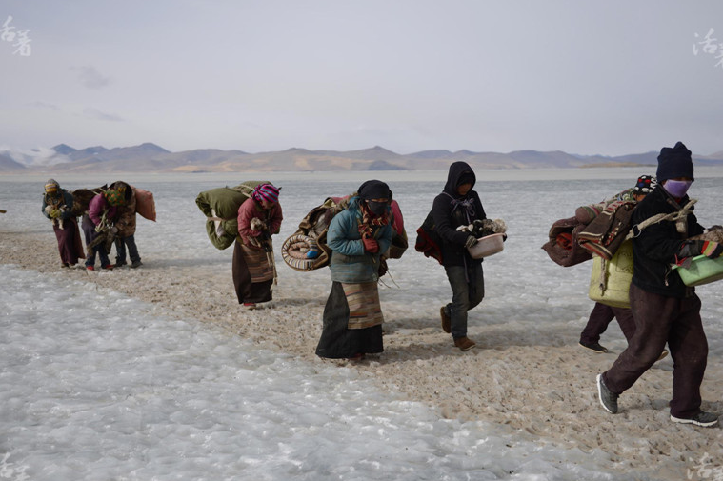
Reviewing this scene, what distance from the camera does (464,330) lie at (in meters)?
6.46

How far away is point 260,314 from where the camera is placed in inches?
322

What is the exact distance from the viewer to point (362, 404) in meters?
5.20

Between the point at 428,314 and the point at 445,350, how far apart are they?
1564 millimetres

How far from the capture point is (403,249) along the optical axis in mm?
6593

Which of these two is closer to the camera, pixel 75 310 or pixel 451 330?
pixel 451 330

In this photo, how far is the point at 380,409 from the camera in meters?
5.09

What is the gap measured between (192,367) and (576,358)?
403 centimetres

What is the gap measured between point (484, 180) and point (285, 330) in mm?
59650

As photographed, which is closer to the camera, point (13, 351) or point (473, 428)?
point (473, 428)

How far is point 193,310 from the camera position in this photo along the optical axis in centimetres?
847

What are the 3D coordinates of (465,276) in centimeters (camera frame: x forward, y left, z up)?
(630, -111, -39)

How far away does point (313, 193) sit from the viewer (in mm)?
39748

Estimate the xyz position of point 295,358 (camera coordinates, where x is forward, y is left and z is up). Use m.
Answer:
(6.43, 0.72, -1.29)

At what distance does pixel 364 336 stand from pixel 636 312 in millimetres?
2708

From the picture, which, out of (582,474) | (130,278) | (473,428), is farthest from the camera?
(130,278)

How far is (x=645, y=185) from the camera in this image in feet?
17.1

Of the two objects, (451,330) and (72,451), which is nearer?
(72,451)

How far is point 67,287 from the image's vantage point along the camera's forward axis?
9.85m

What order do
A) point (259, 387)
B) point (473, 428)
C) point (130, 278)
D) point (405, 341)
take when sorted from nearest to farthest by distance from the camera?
1. point (473, 428)
2. point (259, 387)
3. point (405, 341)
4. point (130, 278)

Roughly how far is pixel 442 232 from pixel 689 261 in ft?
7.97

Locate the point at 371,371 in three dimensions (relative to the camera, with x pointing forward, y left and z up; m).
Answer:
(6.00, -0.11, -1.34)

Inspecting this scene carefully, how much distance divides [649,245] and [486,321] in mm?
3730
